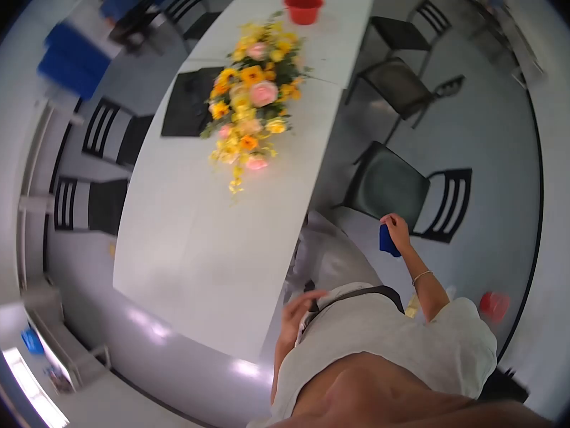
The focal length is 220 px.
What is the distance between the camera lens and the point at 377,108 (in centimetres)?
156.1

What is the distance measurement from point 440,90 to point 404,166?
53.3 centimetres

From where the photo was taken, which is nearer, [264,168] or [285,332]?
[285,332]

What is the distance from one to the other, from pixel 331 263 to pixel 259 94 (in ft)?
1.899

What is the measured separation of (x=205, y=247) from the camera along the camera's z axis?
79.1cm

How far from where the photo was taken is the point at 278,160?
0.740m

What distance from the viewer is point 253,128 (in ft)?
2.080

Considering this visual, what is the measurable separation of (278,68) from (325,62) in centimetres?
25.6

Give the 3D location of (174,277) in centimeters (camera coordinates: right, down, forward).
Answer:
(-48.1, 27.5, 84.2)

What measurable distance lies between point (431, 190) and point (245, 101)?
38.37 inches

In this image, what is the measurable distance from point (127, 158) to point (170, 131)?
2.443ft

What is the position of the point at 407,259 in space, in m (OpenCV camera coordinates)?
(0.319, 0.118, 0.500)

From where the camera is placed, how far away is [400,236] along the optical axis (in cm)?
53.9

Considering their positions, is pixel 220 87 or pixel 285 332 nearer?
pixel 285 332

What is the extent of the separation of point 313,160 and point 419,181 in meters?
0.670

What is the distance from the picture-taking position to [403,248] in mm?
524

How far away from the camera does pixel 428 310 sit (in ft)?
1.280

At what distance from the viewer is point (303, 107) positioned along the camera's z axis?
28.32 inches

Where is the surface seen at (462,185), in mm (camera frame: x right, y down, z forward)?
(786, -127, 733)

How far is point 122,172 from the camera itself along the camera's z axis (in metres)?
1.200
